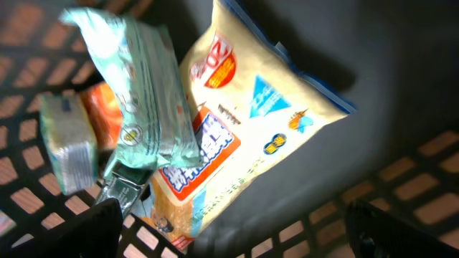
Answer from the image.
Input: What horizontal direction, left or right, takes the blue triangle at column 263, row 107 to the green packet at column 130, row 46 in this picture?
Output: Left
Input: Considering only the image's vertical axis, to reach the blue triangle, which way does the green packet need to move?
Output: Down
